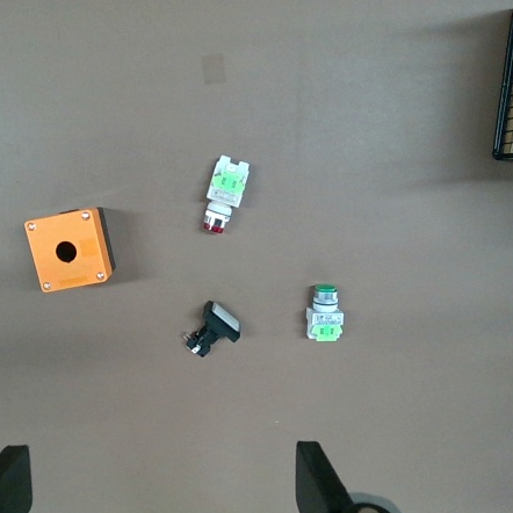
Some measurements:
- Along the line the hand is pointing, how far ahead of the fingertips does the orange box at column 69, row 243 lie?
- 31.8 cm
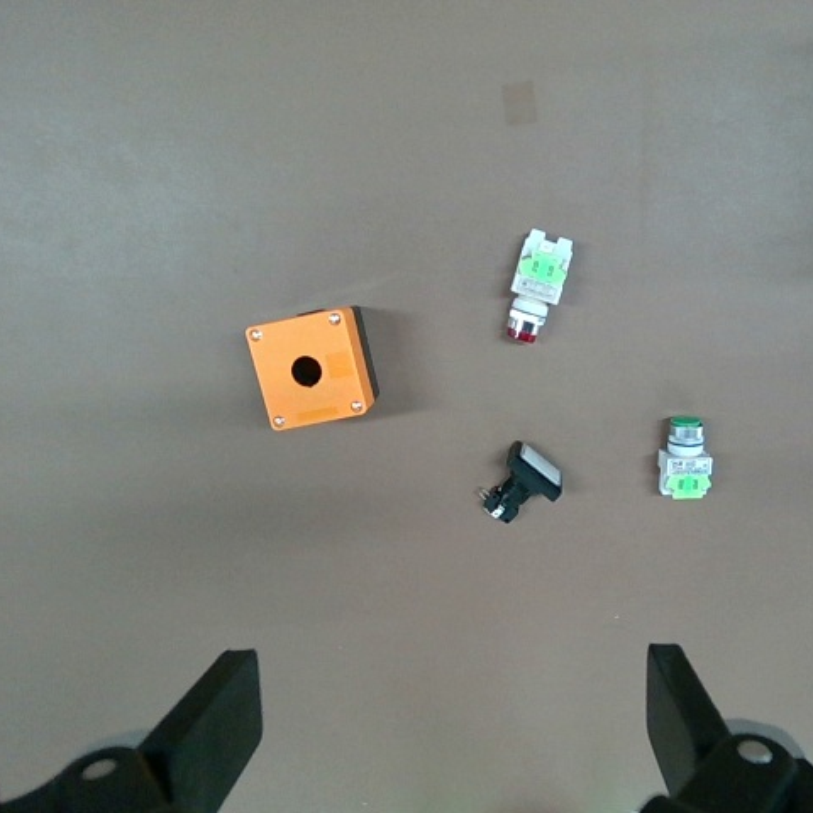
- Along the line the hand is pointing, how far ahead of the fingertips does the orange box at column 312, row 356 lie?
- 30.9 cm
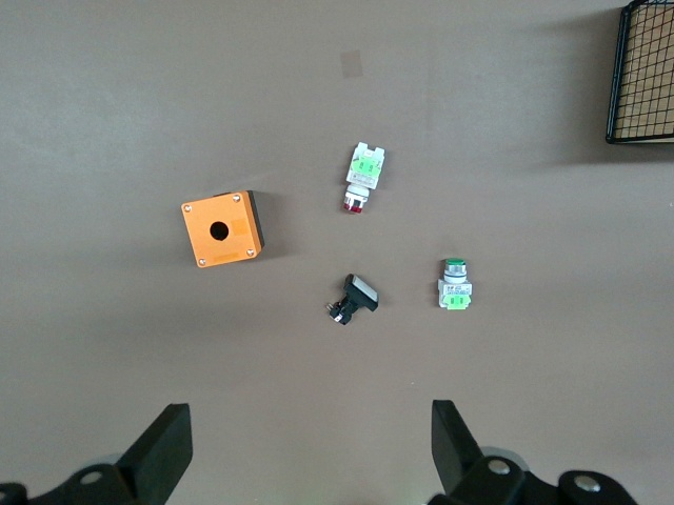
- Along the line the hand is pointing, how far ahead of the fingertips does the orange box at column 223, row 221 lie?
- 30.9 cm
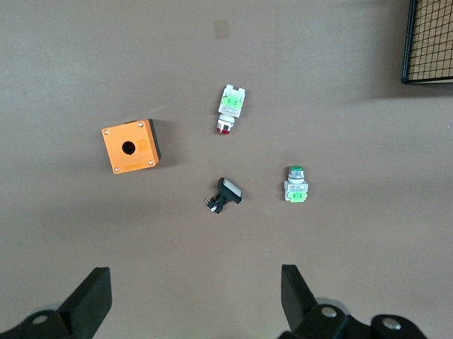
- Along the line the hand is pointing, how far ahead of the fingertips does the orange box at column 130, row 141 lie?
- 31.8 cm
